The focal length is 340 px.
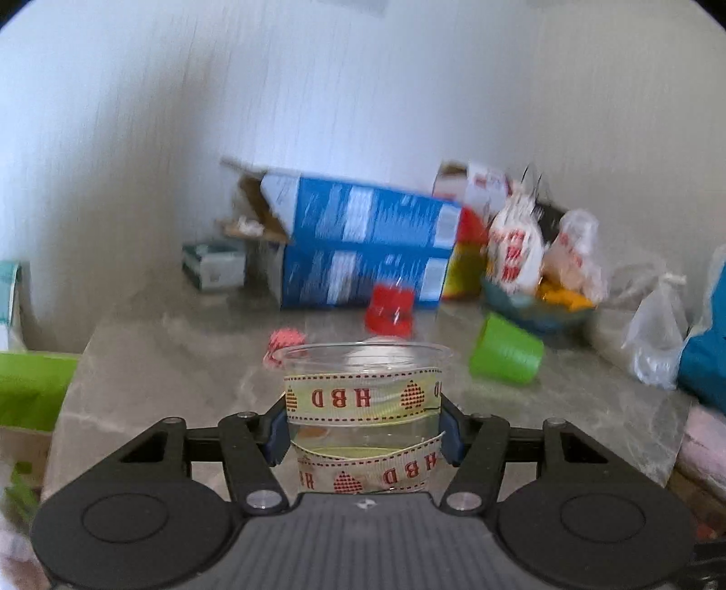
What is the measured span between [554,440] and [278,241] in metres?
0.45

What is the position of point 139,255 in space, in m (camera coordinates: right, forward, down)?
(-0.458, 0.576, -0.135)

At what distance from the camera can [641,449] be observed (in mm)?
262

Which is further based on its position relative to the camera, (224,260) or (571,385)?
(224,260)

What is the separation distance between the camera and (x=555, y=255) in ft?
1.86

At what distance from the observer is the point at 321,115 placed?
25.40 inches

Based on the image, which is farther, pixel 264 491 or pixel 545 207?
pixel 545 207

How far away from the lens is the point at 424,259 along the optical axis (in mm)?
587

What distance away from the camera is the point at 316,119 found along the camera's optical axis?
64.4 cm

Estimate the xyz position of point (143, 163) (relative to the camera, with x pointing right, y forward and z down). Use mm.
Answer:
(-434, 511, -312)

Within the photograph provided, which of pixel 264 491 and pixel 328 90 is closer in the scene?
pixel 264 491

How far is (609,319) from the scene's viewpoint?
503 millimetres

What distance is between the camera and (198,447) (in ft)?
0.29

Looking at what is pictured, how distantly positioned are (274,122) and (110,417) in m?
0.63

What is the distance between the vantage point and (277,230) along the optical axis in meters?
0.49

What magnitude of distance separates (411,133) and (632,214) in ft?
2.15

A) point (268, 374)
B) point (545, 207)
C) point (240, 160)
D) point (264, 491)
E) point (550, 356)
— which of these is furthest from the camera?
point (545, 207)

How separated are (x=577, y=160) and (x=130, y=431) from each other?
118.7cm

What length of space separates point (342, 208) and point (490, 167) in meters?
0.68

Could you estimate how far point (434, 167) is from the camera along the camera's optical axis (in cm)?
83.1

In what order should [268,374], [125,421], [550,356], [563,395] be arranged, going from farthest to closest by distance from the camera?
[550,356] > [563,395] > [268,374] > [125,421]

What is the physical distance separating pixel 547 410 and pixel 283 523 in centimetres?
36.4

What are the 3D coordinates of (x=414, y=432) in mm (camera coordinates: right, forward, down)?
(17, 110, 38)
